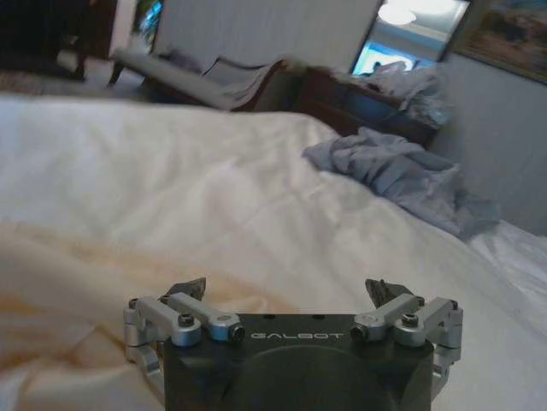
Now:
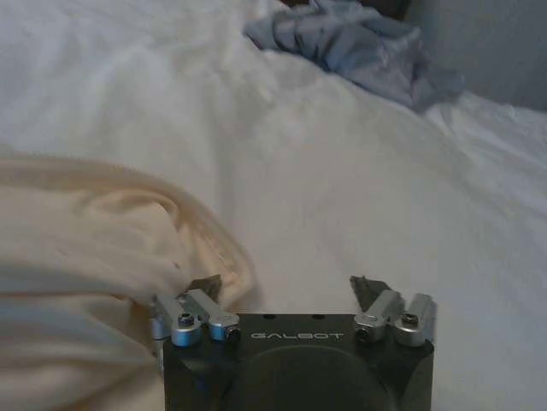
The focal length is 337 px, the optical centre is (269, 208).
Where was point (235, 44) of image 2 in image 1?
[298, 165]
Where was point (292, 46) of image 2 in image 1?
[345, 169]
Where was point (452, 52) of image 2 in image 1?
[478, 178]
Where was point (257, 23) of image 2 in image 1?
[316, 148]
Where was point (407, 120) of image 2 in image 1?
[456, 248]
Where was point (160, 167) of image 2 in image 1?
[255, 282]
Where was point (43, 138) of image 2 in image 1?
[161, 245]
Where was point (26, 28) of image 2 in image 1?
[142, 144]
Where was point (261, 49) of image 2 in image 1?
[318, 169]
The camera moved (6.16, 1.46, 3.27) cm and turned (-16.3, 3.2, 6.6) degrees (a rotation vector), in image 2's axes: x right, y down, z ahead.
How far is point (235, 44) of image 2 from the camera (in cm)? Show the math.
In image 1: (298, 165)
Lens distortion: small
With the camera's turn undone = (298, 165) rotated by (16.3, -3.2, -6.6) degrees = (269, 59)
Shift in x = 269 - 235 = 34 px
Pixels from centre = 269 - 269 = 0 px
Depth = (focal length * move right - pixels from centre * move ahead) / shift = (337 * 6.16 - 0 * 3.27) / 34 = (2075.92 - 0) / 34 = 2075.92 / 34 = 61.1 cm
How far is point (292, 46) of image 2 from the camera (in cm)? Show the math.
In image 1: (345, 169)
Lens distortion: small
With the camera's turn undone = (345, 169) rotated by (16.3, -3.2, -6.6) degrees = (320, 59)
Shift in x = 320 - 292 = 28 px
Pixels from centre = 320 - 269 = 51 px
Depth = (focal length * move right - pixels from centre * move ahead) / shift = (337 * 6.16 - 51 * 3.27) / 28 = (2075.92 - 166.77) / 28 = 1909.15 / 28 = 68.2 cm
